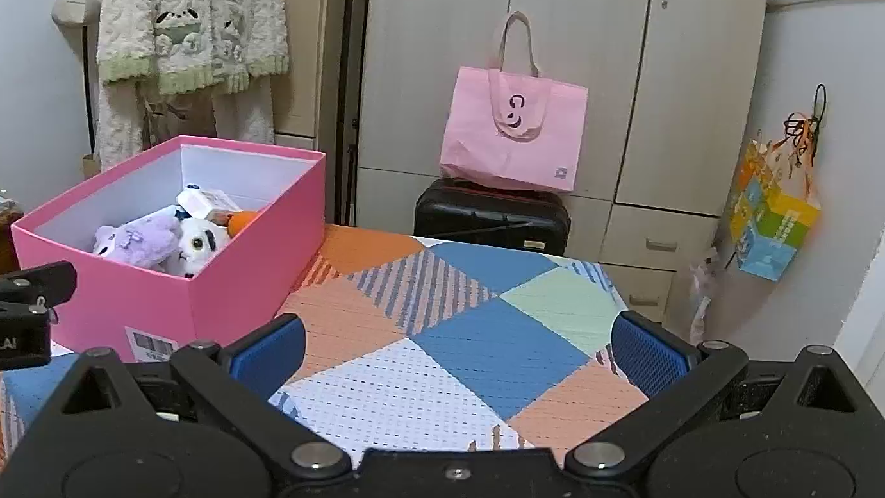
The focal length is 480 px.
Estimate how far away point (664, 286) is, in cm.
132.2
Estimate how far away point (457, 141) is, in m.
1.085
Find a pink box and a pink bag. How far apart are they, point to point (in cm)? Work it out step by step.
Pink box: pixel (117, 304), depth ≈ 26.4 cm
Pink bag: pixel (512, 133), depth ≈ 107.3 cm
Difference in the image plane ≈ 43.3 cm
Depth difference = 107.3 − 26.4 = 80.9 cm
Straight-line distance = √(difference in the image plane² + depth difference²) = √(43.3² + 80.9²) = 91.8 cm
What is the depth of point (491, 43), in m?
1.117
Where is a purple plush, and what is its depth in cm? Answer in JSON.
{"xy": [142, 243], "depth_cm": 33.5}
